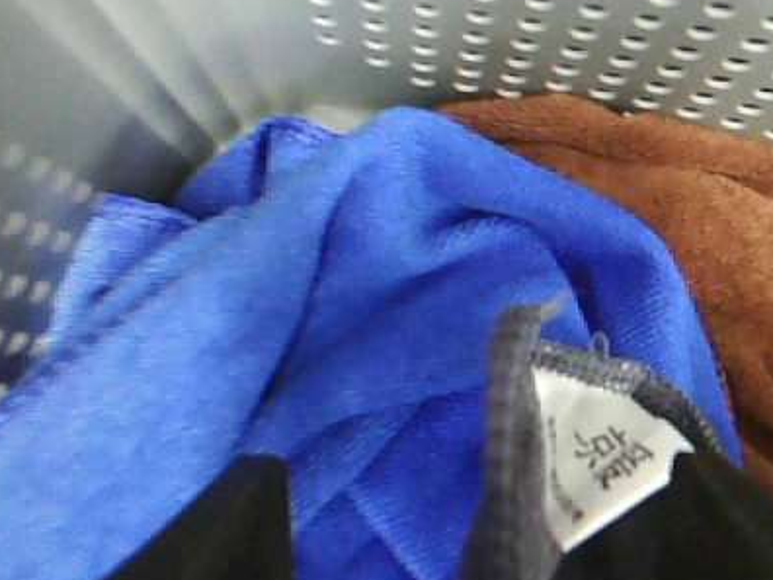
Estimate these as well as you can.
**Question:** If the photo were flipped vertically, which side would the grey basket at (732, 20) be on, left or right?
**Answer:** right

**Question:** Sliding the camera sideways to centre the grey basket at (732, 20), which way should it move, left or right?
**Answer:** right

